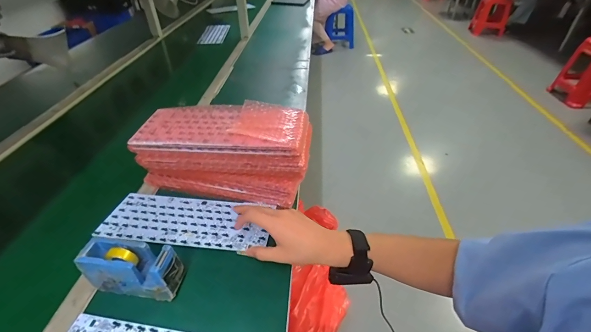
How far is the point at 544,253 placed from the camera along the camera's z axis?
0.257 meters

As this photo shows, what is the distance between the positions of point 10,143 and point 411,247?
1.031 m

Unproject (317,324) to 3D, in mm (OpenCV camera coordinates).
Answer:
(77, 552, 1033)

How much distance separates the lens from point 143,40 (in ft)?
4.627

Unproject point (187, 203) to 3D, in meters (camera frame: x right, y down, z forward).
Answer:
(-0.217, 0.076, 0.600)

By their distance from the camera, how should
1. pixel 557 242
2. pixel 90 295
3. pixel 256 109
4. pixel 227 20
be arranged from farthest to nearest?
pixel 227 20, pixel 256 109, pixel 90 295, pixel 557 242

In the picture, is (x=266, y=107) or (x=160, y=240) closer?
(x=160, y=240)

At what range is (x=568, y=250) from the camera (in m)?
0.233

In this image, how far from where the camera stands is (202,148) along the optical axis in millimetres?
530

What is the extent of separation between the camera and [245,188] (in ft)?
1.953

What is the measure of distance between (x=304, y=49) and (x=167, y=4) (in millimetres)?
916

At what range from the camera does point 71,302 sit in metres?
0.445

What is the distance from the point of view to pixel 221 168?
1.855 ft

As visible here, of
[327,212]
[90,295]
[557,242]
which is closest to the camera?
[557,242]

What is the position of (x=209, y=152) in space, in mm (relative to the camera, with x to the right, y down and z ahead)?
(-152, -25, 528)

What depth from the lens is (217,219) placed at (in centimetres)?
56.2

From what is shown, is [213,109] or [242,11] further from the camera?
[242,11]

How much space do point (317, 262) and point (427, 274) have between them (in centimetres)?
16.8

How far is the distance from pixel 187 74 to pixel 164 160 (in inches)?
62.11

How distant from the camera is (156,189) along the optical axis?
644mm

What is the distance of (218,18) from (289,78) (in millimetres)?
1004

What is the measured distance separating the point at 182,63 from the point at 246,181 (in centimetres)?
160.4

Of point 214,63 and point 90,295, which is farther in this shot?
point 214,63
